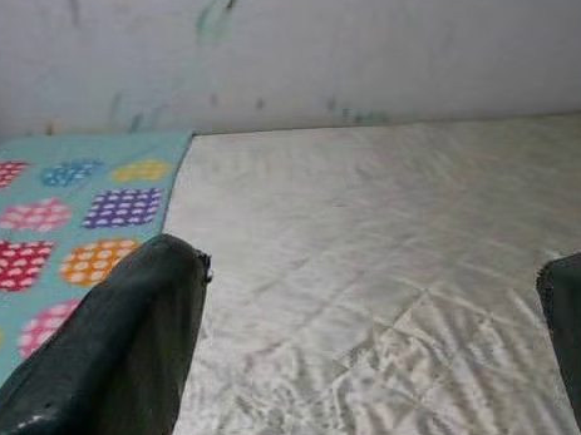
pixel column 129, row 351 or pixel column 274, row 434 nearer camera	pixel column 129, row 351
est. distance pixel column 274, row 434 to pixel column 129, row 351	0.518 metres
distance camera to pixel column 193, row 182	1.093 metres
